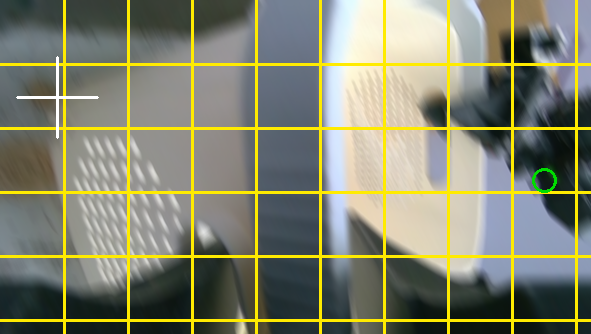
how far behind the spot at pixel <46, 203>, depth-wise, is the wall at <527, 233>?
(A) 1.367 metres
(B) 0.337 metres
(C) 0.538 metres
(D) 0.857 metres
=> (C)
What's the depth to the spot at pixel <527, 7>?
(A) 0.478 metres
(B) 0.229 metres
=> (A)
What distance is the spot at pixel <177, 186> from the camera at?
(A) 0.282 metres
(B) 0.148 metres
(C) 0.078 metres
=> (B)
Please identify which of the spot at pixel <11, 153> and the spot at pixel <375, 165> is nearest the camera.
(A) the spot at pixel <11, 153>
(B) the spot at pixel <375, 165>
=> (A)
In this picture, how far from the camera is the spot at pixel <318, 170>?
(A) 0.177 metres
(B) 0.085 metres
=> (B)
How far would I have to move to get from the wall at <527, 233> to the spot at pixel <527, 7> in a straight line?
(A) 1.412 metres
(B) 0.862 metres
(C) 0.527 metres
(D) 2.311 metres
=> (C)
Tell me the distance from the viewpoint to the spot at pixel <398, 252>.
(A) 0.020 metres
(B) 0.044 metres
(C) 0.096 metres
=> (C)
